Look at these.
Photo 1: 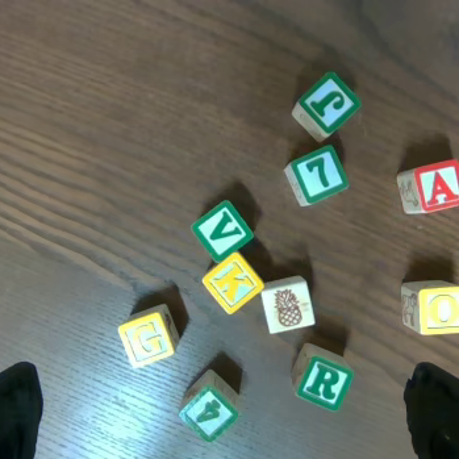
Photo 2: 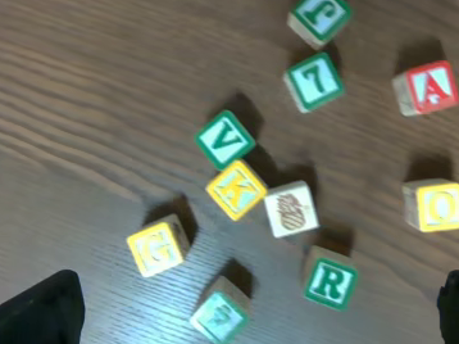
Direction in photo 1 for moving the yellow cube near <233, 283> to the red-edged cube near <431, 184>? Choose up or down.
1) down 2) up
2) up
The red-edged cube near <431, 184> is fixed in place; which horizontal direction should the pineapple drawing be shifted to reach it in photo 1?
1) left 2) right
2) right
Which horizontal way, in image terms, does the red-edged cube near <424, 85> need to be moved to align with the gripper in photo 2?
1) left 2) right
1) left
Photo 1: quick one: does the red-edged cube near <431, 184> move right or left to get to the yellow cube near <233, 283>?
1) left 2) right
1) left
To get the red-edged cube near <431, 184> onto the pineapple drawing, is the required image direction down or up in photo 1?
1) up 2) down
2) down
